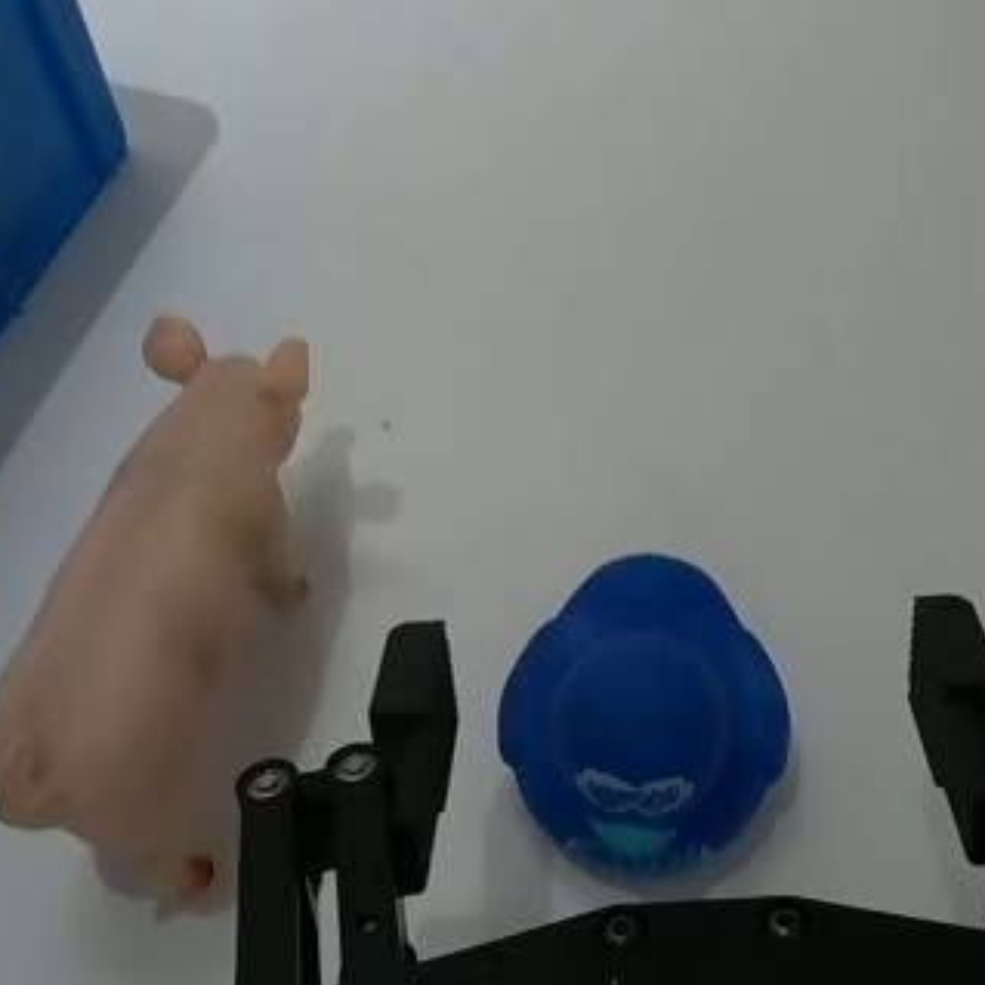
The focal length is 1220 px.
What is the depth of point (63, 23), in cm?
26.5
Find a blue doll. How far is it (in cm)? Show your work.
Position in the image: (640, 699)
Edges: (547, 624), (745, 823)
Apparent size = sqrt((745 - 547)^2 + (823 - 624)^2) = 281 px
Physical size ≈ 4.5 cm
Depth = focal length * physical size / apparent size = 1220 * 4.5 / 281 = 19.5 cm
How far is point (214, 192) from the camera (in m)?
0.30
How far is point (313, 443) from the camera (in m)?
0.25
